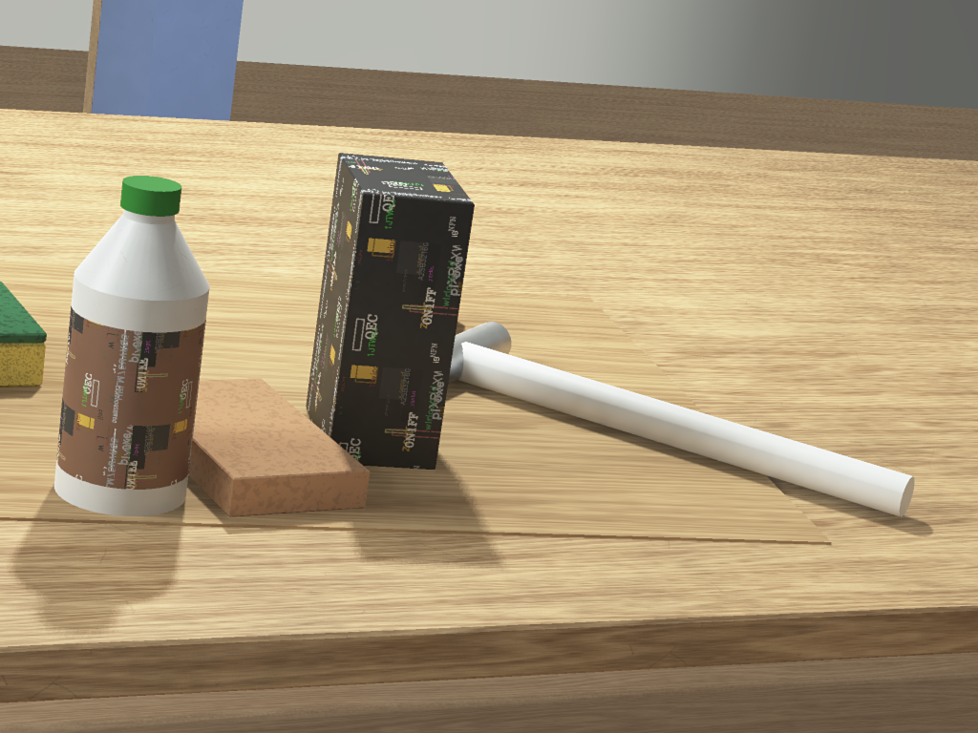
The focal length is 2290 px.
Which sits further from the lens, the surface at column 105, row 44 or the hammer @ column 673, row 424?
surface at column 105, row 44

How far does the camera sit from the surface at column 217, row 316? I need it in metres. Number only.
1.52

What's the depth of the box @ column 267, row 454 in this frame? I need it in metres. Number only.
1.23

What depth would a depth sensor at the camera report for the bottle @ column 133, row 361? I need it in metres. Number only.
1.15

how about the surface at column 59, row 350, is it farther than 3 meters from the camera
no

